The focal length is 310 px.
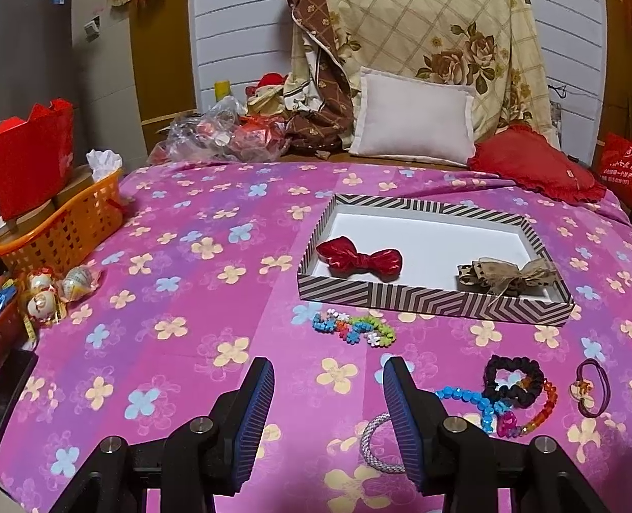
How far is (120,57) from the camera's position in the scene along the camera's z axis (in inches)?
43.75

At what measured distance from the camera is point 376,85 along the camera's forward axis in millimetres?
981

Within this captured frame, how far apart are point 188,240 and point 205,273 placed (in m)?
0.11

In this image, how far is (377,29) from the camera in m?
0.86

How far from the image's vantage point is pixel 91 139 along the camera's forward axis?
136.7 centimetres

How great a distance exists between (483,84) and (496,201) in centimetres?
63.2

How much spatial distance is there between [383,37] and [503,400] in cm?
112.0

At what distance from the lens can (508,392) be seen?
0.21 m

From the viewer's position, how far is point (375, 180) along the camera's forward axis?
655 mm

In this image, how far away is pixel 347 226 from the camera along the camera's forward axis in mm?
491

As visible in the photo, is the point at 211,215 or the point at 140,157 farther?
the point at 140,157

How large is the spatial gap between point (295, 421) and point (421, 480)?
0.636 ft

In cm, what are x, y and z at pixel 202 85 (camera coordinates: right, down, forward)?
(-49.8, -75.3, 116.3)

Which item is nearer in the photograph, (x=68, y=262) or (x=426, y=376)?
(x=426, y=376)

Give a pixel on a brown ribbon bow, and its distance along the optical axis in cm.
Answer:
(507, 274), 30.2 cm

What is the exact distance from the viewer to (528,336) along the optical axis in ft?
0.93

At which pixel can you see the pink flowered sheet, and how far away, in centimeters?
(176, 310), 35.3 centimeters

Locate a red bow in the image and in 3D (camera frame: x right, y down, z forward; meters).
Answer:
(359, 259), at (0.053, 0.003, 0.380)

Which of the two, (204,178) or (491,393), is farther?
(204,178)

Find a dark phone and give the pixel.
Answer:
[3,401]

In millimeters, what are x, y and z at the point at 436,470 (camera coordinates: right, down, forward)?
(29, 51, 58)
